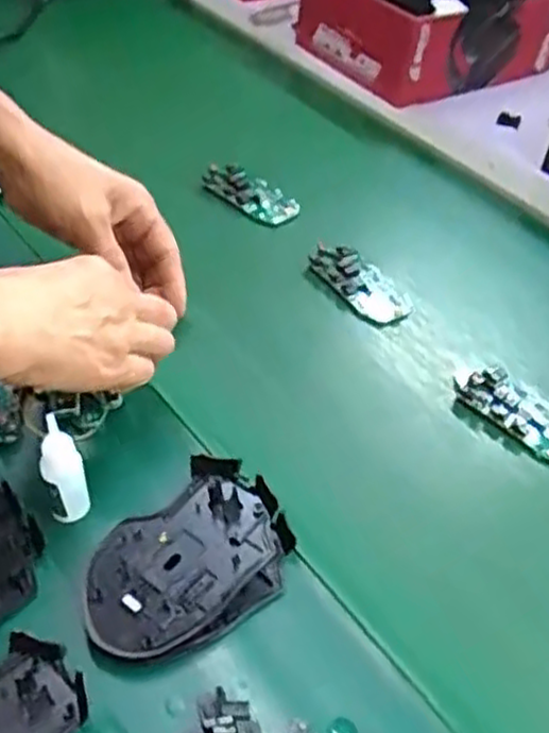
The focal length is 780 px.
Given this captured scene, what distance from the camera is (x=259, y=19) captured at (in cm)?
100.8

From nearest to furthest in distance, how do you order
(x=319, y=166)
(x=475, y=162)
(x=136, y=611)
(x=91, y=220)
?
(x=136, y=611) < (x=91, y=220) < (x=475, y=162) < (x=319, y=166)

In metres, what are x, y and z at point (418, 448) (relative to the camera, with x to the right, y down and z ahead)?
(0.099, 0.057, 0.540)

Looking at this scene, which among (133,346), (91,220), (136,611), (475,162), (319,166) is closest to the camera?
(136,611)

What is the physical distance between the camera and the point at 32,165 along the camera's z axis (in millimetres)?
519

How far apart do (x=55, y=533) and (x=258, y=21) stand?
2.594 feet

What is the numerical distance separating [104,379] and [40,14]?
0.667 metres

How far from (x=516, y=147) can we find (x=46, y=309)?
0.578m

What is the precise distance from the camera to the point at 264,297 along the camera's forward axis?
24.32 inches

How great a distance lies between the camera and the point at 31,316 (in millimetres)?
390

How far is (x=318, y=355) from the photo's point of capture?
0.583 metres

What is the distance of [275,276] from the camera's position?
629 mm

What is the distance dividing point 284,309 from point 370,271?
0.080m

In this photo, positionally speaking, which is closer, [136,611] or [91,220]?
[136,611]

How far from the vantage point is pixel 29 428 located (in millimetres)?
489

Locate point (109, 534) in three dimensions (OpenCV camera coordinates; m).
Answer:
(-0.090, 0.092, 0.423)

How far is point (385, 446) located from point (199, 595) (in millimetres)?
204

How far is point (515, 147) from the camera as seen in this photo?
2.680ft

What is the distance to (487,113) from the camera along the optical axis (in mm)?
854

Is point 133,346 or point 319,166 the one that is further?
point 319,166

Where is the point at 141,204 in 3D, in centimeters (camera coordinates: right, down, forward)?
(-9.0, -11.0, 53.9)

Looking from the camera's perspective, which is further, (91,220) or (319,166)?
(319,166)

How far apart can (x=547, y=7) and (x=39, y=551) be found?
789 mm
